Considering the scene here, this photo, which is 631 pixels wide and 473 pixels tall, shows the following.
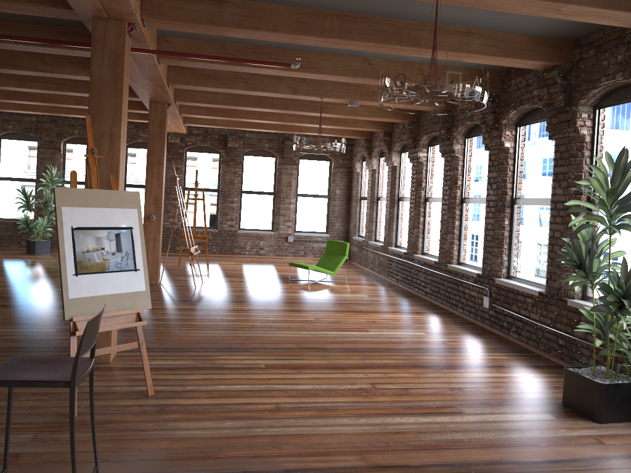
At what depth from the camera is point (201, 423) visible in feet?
12.3

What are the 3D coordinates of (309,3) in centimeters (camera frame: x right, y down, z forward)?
(-6, -193, 506)

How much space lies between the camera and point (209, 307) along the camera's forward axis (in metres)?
7.62

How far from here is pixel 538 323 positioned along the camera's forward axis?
20.0ft

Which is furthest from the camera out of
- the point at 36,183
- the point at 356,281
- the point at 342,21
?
the point at 36,183

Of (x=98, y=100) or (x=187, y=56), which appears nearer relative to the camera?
(x=98, y=100)

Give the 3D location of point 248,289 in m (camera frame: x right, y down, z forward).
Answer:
(-1.15, 1.33, 9.33)

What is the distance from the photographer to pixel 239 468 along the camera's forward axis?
10.3 ft

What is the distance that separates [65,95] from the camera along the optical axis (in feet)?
33.7

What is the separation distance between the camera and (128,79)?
5124 millimetres

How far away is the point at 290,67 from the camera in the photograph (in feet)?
19.6

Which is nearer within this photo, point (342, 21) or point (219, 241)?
point (342, 21)

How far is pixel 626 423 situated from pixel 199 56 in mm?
5126

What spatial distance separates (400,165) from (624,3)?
23.9 ft

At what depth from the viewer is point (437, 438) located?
146 inches

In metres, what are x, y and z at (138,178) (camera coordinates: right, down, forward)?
(-4.53, -0.84, 13.96)

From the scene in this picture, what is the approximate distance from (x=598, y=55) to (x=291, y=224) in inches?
395

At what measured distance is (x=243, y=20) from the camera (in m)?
5.07

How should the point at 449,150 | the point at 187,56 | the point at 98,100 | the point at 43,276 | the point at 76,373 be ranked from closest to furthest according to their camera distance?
the point at 76,373
the point at 98,100
the point at 187,56
the point at 449,150
the point at 43,276

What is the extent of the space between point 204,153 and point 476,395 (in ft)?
36.0

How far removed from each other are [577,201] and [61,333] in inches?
205

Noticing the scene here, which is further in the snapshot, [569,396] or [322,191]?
[322,191]

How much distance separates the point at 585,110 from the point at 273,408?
426 centimetres
